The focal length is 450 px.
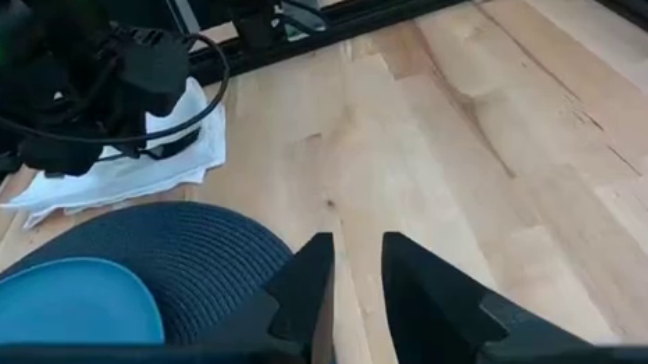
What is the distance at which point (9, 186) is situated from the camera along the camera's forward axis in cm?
54.0

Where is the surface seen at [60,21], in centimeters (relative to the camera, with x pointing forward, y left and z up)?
(33.4, 20.3, 12.4)

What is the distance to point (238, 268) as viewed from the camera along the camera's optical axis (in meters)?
0.345

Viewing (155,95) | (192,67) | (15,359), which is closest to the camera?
(15,359)

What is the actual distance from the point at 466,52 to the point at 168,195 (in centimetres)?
34.2

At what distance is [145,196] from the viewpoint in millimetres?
447

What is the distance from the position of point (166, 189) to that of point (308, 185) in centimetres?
15.2

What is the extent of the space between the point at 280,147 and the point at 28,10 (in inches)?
9.18

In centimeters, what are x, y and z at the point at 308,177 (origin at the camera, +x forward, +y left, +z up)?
(40.3, 1.5, 0.5)

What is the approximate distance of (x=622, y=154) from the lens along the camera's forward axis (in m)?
0.328

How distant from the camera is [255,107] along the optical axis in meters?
0.513

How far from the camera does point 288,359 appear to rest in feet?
0.129

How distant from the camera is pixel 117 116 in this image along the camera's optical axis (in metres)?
0.393

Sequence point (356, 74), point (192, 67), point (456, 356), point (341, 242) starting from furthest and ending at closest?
point (192, 67) → point (356, 74) → point (341, 242) → point (456, 356)

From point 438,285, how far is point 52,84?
37.2 centimetres

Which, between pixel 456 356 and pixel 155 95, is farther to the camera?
pixel 155 95

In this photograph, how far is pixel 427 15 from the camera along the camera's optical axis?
1.819 ft

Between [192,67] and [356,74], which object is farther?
[192,67]

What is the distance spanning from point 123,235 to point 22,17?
0.196 metres

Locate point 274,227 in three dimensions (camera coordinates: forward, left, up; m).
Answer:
(0.371, 0.041, -0.037)

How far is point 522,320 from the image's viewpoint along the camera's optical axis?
0.212 feet

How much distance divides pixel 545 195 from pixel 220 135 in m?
0.322

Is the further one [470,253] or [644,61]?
[644,61]
